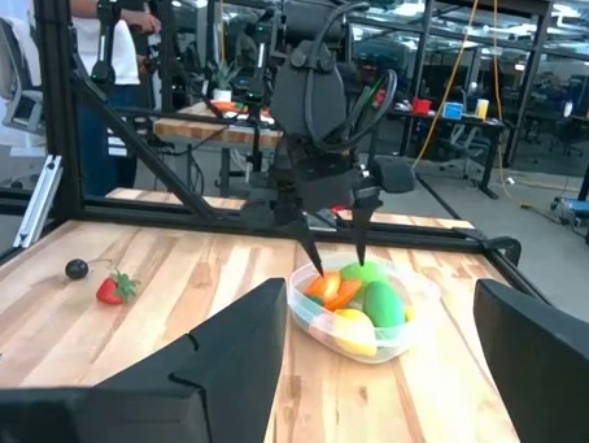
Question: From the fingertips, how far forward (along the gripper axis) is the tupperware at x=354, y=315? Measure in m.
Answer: 0.293 meters

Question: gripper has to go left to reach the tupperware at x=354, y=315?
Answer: Yes

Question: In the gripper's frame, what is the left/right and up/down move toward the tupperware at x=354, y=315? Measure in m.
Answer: Left 0.010 meters, then down 0.193 meters

